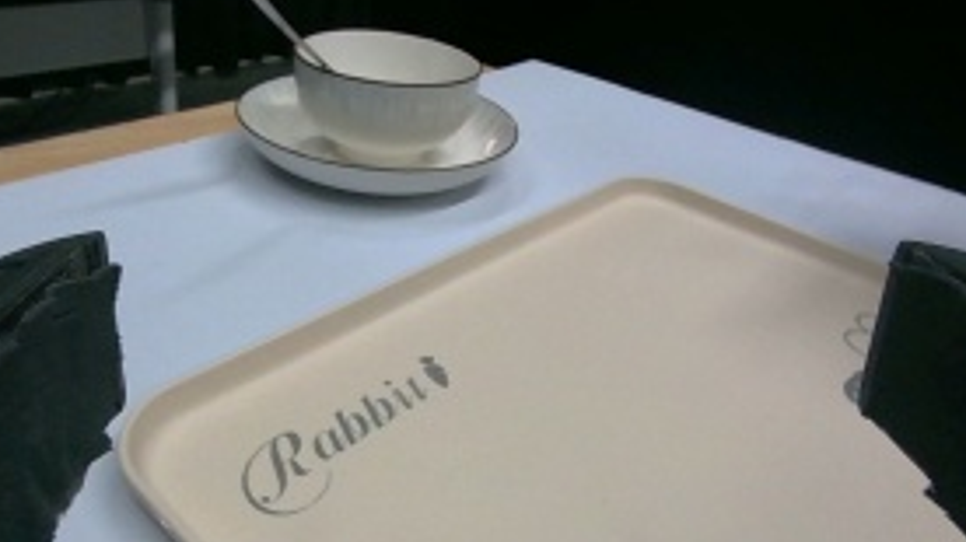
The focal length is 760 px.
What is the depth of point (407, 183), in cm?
42.9
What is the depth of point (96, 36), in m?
1.812
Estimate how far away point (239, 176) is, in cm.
46.5
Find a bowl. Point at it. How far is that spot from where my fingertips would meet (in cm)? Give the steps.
Where the fingertips would meet: pixel (484, 288), depth ≈ 11.4 cm
Bowl: pixel (390, 99), depth ≈ 42.4 cm
Ahead = object depth - fingertip depth = 42.4 - 11.4 = 31.0 cm
Right of the fingertips ≈ -2.6 cm
Down from the fingertips ≈ -8.5 cm
Total distance = √(ahead² + right² + down²) = √(31.0² + (-2.6)² + (-8.5)²) = 32.2 cm
